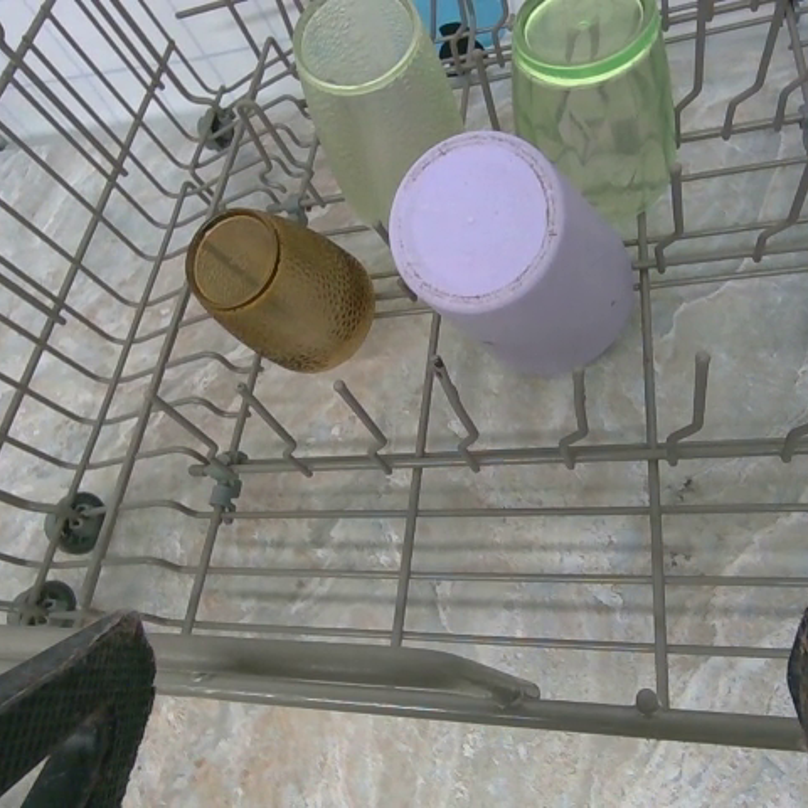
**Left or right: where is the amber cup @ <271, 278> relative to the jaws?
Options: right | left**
left

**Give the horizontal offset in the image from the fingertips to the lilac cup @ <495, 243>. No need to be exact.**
right by 1 centimeter

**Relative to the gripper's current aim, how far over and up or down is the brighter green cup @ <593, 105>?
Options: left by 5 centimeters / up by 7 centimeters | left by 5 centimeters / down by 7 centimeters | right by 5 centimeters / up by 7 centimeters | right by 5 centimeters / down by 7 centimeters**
right by 5 centimeters / up by 7 centimeters

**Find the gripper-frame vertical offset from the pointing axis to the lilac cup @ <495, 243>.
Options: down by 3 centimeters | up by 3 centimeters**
up by 3 centimeters

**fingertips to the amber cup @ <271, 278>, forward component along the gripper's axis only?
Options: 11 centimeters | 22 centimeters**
22 centimeters

